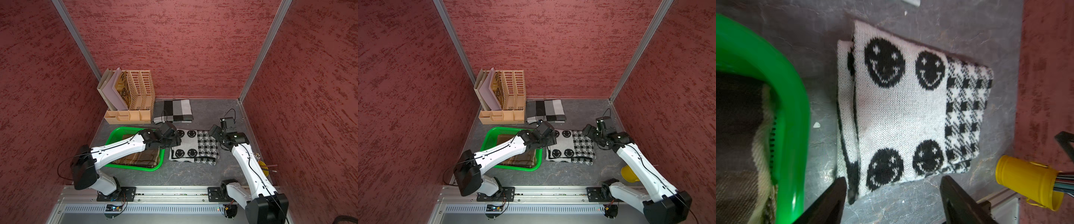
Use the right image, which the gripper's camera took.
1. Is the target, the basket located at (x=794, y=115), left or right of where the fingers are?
The basket located at (x=794, y=115)? left.
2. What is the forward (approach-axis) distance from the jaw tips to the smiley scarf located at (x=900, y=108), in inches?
4.4 in forward.
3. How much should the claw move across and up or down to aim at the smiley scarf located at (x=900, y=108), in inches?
Shift 0.4 in to the right and 0.2 in up.
